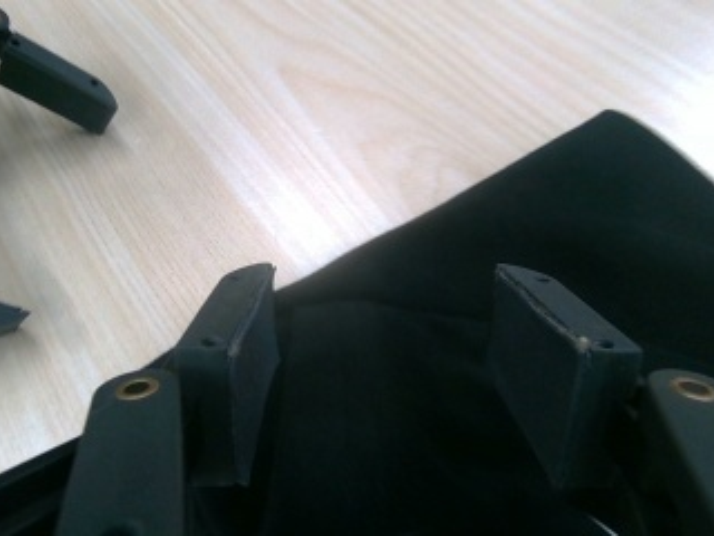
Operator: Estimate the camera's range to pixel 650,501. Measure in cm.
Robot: 6.5cm
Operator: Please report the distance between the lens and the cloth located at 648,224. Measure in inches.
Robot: 6.9in
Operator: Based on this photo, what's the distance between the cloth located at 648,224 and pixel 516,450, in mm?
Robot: 100mm
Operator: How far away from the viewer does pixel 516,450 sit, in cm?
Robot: 12.6cm
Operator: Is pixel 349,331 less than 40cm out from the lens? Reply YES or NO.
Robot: YES
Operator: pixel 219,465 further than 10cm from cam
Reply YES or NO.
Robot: NO
